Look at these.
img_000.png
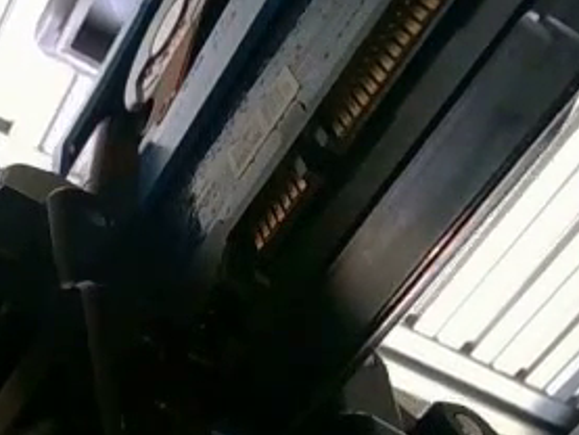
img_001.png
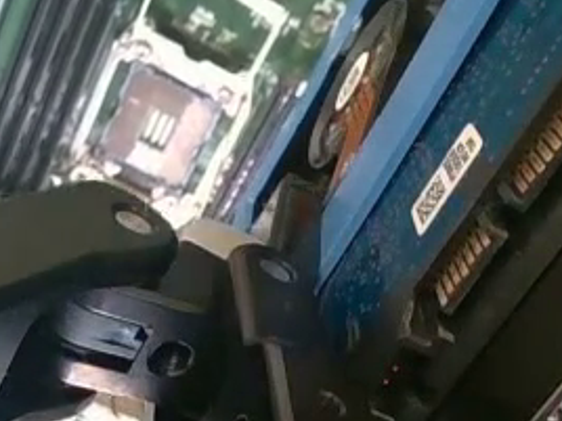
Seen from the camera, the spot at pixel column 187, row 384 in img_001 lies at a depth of 4.3 in.
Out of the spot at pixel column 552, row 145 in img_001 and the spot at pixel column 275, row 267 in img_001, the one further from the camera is the spot at pixel column 275, row 267 in img_001.
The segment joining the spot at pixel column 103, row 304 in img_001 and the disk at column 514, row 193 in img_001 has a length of 2.0 in.
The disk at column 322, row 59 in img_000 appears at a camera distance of 4.5 in.
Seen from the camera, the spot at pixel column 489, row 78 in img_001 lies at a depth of 4.3 in.
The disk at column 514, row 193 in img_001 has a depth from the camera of 3.8 in.
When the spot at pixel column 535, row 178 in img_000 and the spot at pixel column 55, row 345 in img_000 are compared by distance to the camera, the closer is the spot at pixel column 55, row 345 in img_000.
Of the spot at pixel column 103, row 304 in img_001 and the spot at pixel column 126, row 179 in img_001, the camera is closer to the spot at pixel column 103, row 304 in img_001.
